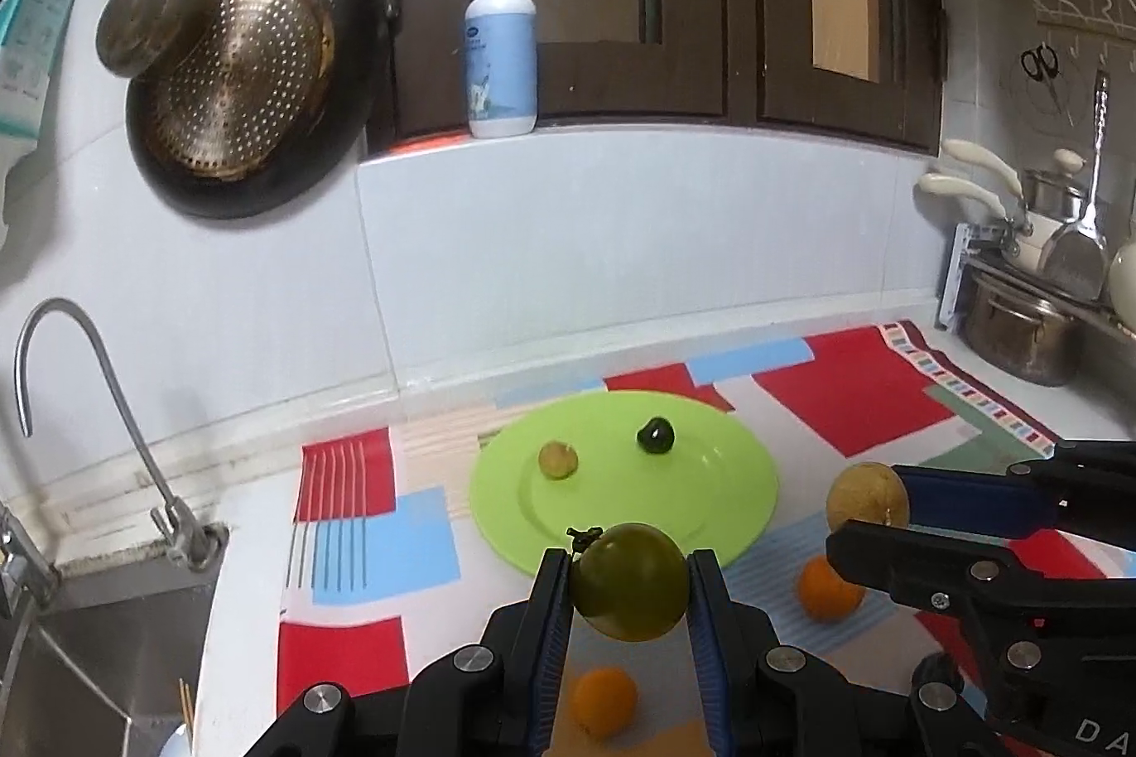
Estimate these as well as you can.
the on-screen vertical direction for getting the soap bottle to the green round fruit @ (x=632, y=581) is down
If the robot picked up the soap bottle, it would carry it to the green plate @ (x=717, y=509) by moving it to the right in the frame.
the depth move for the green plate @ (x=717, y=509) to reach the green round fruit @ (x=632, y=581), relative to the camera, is closer
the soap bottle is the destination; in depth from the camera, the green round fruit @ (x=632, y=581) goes farther
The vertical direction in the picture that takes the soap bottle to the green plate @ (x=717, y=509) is down.
